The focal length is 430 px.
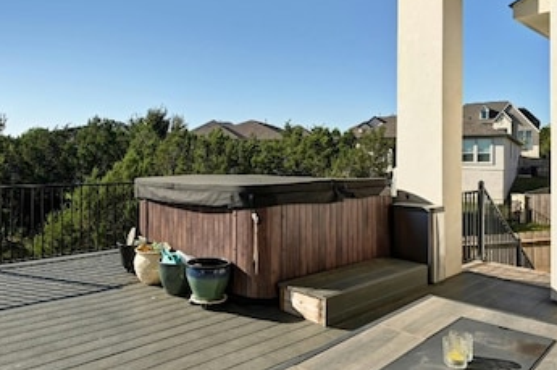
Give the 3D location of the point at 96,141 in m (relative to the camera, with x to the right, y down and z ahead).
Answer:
(-11.32, -2.66, 24.54)

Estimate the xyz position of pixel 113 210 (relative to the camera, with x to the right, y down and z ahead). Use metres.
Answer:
(-5.70, 0.90, 13.91)

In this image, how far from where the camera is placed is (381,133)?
843 inches

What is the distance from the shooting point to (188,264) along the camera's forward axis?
12.8ft

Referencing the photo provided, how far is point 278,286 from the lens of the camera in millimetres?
3918

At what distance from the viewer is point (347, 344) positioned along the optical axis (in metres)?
1.80

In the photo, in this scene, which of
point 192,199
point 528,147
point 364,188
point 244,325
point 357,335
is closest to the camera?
point 357,335

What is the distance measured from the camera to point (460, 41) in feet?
17.1

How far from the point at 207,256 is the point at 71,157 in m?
23.2

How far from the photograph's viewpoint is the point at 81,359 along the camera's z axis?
2664 mm

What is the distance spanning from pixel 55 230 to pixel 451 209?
15.8 metres

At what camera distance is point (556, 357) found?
1.85m

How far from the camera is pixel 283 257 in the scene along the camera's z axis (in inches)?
158

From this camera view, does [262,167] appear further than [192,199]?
Yes

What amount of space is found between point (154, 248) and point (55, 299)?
3.67 ft

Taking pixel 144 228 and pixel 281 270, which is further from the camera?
pixel 144 228

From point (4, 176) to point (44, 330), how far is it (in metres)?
20.2

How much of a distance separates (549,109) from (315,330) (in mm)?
3152

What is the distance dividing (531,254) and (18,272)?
10.3 metres

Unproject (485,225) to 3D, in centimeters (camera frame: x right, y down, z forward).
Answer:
(282, 54, 677)

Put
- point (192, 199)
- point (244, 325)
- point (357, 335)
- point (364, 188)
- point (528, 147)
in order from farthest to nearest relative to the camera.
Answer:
point (528, 147) > point (364, 188) > point (192, 199) > point (244, 325) > point (357, 335)

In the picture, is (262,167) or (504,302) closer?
(504,302)

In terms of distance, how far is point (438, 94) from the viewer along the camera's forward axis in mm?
5023
